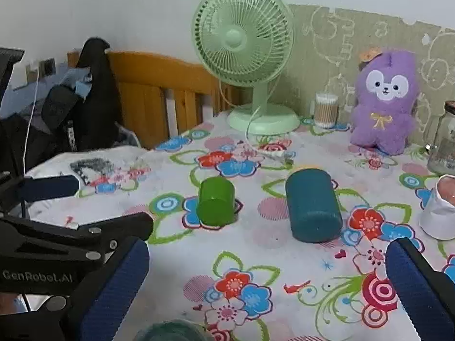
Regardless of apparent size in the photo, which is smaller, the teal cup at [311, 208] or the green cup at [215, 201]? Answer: The green cup.
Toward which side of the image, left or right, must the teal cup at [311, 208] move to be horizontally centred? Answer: Left.
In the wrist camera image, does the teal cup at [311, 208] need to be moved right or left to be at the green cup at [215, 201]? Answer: Left.
